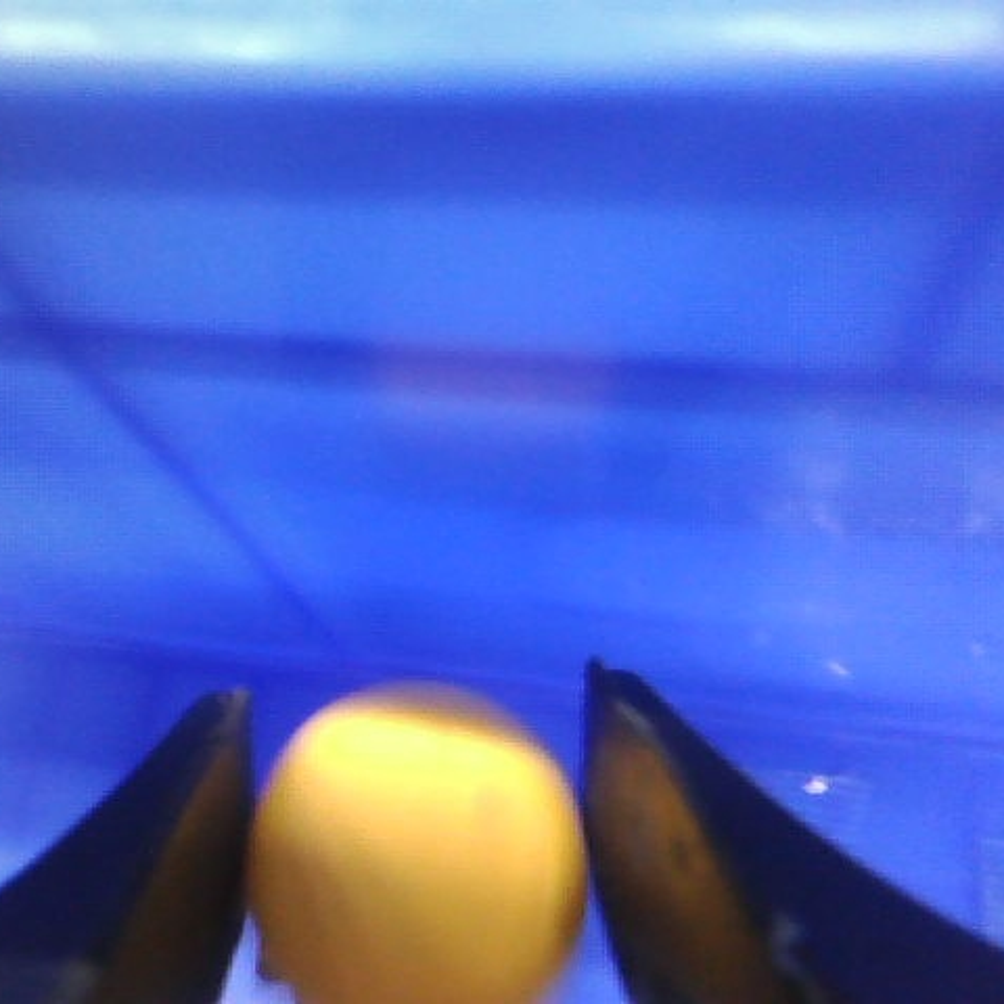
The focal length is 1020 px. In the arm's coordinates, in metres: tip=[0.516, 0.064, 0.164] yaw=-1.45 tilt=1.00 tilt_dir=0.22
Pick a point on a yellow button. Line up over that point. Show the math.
Yellow button: pixel (421, 837)
Spot straight below the gripper: (417, 758)
Error right in the picture ≈ 0.002 m
Error up in the picture ≈ -0.012 m
Picture right, in the arm's axes = (cos(yaw), sin(yaw)) = (cos(-1.45), sin(-1.45)) = (0.121, -0.993)
Picture up, in the arm's axes = (-sin(yaw), cos(yaw)) = (0.993, 0.121)
Move = error right × picture right + error up × picture up = 0.002 × (0.121, -0.993) + (-0.012) × (0.993, 0.121) = (-0.012, -0.003) m
Target = tip + move = (0.516, 0.064) + (-0.012, -0.003) = (0.504, 0.061) m
Distance to move = √((-0.012)² + (-0.003)²) = 0.012 m
Lined up before moving (within 0.02 m)? 0.012 < 0.02, so yes
